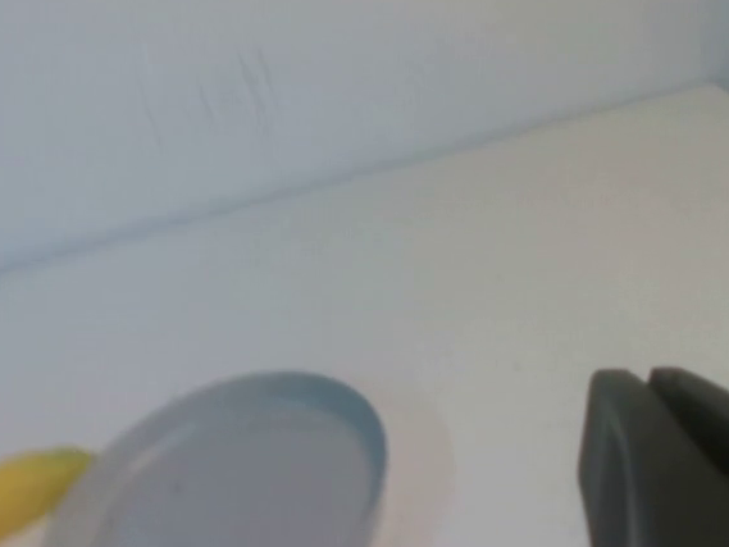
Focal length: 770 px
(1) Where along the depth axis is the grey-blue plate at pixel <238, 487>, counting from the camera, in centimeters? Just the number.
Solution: 40.0
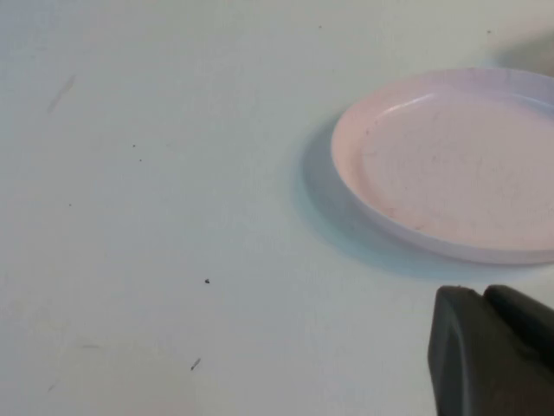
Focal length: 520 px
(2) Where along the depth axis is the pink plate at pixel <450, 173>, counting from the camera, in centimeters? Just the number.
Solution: 32.6
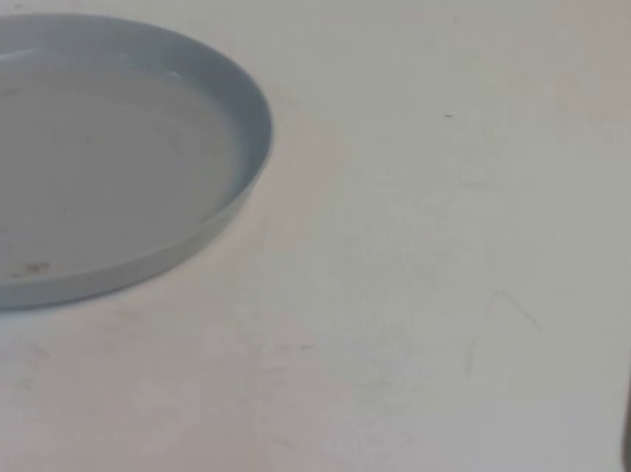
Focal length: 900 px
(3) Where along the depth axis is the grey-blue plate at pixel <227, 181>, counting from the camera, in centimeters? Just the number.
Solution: 36.8
